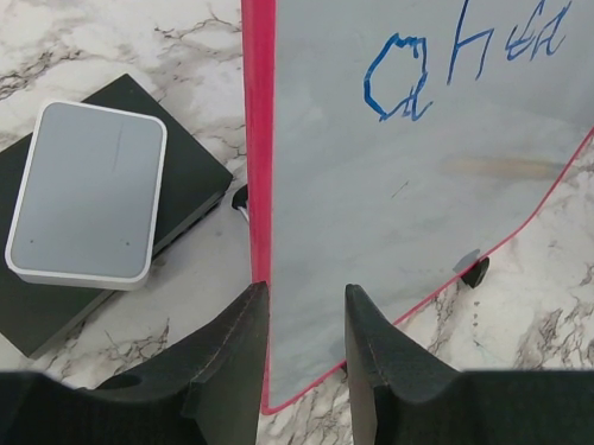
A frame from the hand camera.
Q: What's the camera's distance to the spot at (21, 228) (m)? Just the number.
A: 0.248
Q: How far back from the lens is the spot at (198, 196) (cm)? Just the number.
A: 30.9
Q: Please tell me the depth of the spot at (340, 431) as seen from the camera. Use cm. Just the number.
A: 33.4
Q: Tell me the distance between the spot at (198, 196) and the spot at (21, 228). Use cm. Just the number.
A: 10.1
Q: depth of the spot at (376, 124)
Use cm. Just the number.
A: 14.5
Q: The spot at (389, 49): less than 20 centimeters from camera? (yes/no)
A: Yes.
